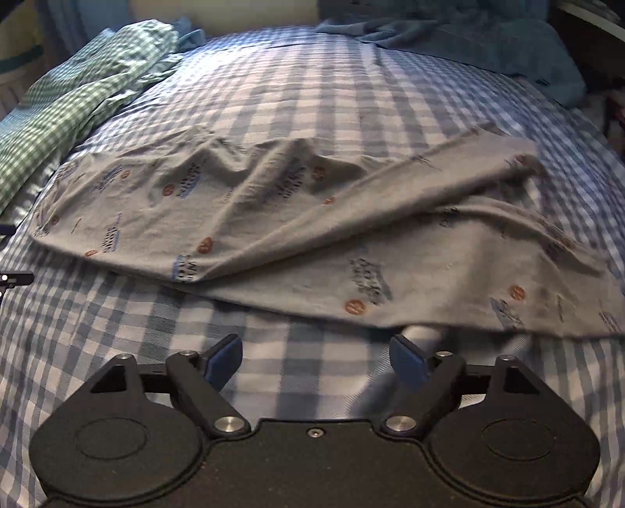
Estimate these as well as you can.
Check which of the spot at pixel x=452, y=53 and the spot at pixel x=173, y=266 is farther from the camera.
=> The spot at pixel x=452, y=53.
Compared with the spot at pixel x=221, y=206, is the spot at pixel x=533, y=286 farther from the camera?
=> No.
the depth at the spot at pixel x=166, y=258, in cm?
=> 23.8cm.
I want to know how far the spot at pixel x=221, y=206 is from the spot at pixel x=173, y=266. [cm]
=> 7.6cm.
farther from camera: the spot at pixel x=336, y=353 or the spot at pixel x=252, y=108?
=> The spot at pixel x=252, y=108.
